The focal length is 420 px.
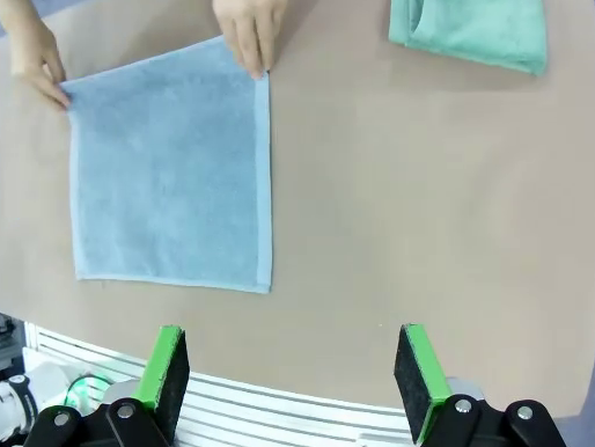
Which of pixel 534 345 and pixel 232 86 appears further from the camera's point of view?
pixel 232 86

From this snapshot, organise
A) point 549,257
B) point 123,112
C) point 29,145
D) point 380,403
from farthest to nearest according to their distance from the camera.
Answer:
point 29,145
point 123,112
point 380,403
point 549,257

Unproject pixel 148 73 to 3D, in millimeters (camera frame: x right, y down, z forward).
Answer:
(-217, -221, 560)

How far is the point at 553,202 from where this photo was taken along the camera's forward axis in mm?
407

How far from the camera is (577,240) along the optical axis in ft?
1.309

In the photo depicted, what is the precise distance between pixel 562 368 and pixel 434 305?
18.2cm

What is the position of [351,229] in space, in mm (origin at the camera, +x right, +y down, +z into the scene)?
(62, 7, 479)

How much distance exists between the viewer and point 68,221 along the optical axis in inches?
24.35

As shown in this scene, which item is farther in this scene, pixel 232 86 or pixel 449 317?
pixel 232 86

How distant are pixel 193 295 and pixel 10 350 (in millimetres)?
1868

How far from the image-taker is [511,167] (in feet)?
1.384

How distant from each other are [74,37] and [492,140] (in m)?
0.682

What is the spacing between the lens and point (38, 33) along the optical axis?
497 mm

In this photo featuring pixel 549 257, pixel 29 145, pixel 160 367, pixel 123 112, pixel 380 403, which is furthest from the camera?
pixel 29 145

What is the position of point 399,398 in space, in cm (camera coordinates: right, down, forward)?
(12.5, 21.0, 46.2)

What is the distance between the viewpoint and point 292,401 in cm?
64.8

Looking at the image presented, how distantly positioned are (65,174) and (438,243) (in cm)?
57.9

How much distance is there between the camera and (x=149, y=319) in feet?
1.869

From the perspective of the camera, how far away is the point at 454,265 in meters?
0.444

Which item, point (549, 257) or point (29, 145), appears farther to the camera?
point (29, 145)

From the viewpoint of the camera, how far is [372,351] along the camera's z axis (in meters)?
0.473

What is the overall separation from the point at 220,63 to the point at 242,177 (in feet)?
0.528

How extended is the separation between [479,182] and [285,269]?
25.0cm
